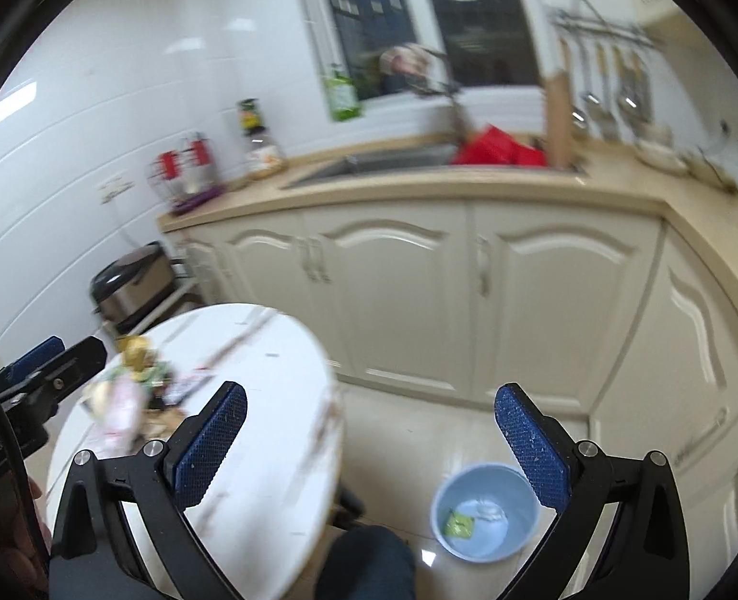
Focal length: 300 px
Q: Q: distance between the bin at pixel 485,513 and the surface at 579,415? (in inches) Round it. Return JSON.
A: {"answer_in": 17}
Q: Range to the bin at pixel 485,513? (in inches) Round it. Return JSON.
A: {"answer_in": 24}
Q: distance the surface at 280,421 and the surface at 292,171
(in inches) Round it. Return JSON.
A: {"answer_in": 41}
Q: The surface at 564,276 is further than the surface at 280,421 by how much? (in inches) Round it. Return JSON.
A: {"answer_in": 10}
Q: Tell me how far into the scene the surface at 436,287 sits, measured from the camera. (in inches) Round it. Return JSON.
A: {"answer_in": 27}
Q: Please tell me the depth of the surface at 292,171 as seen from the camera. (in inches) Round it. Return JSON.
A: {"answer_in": 42}
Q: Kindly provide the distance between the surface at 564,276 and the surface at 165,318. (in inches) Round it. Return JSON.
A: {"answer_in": 48}
